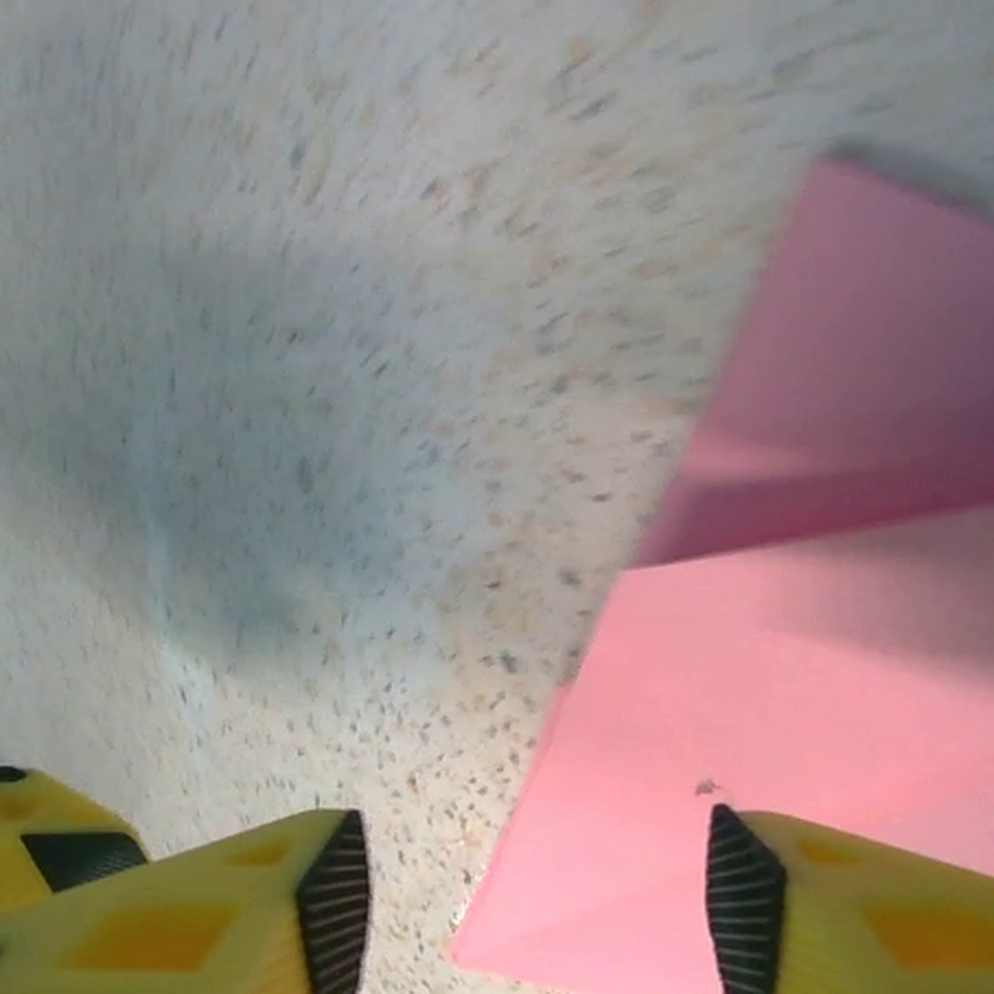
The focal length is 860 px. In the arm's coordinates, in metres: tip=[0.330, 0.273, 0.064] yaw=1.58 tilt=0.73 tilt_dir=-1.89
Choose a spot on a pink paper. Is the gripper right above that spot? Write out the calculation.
Pink paper: pixel (942, 377)
Where the gripper would land: (776, 682)
Error right in the picture ≈ 0.020 m
Error up in the picture ≈ 0.048 m
Picture right, in the arm's axes = (cos(yaw), sin(yaw)) = (cos(1.58), sin(1.58)) = (-0.009, 1.000)
Picture up, in the arm's axes = (-sin(yaw), cos(yaw)) = (-1.000, -0.009)
Move = error right × picture right + error up × picture up = 0.020 × (-0.009, 1.000) + 0.048 × (-1.000, -0.009) = (-0.048, 0.020) m
Target = tip + move = (0.330, 0.273) + (-0.048, 0.020) = (0.282, 0.293) m
Length of the move = √((-0.048)² + 0.020²) = 0.052 m
Lined up (within 0.02 m)? 0.052 ≥ 0.02, so no
